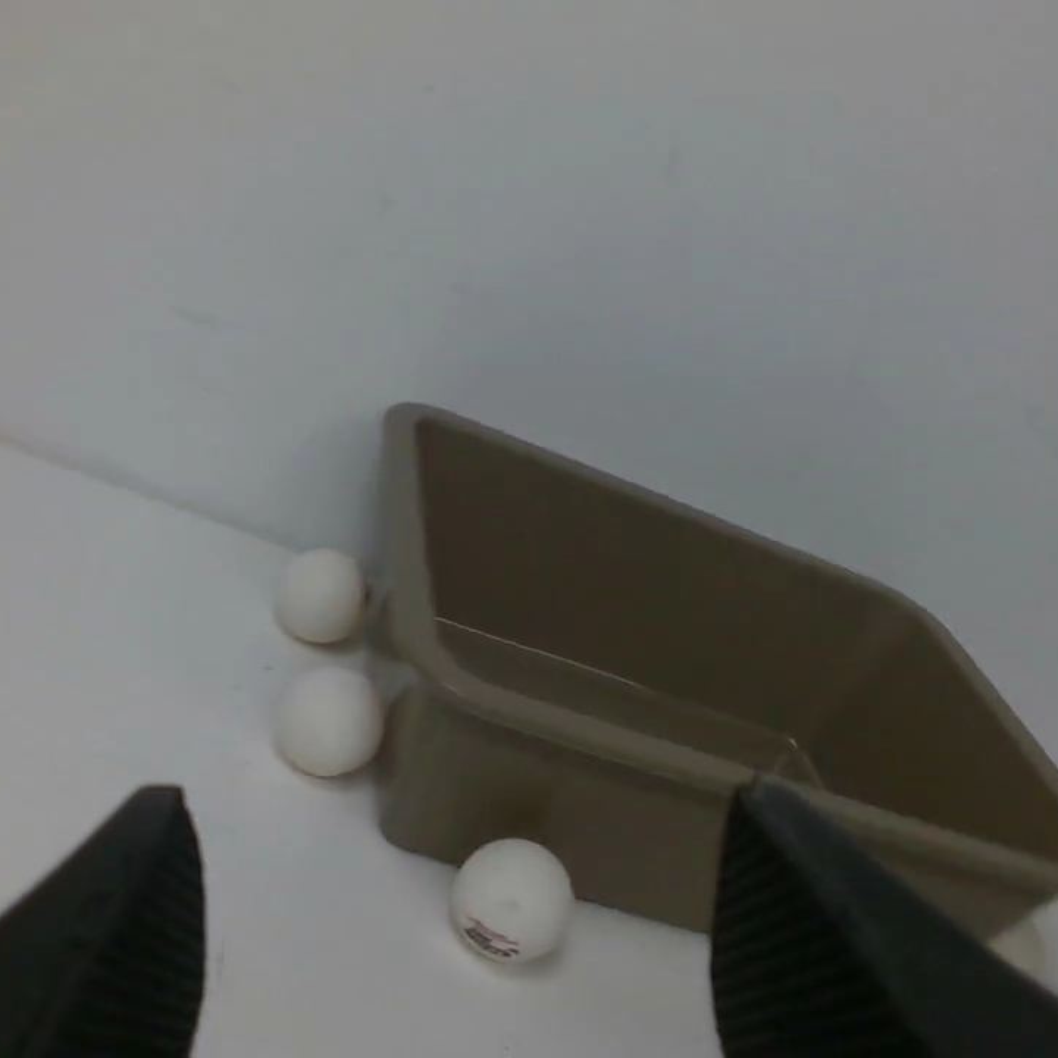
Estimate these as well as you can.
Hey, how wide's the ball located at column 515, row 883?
approximately 1.6in
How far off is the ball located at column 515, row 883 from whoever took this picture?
approximately 17.1in
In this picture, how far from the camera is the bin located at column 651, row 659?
approximately 25.5in
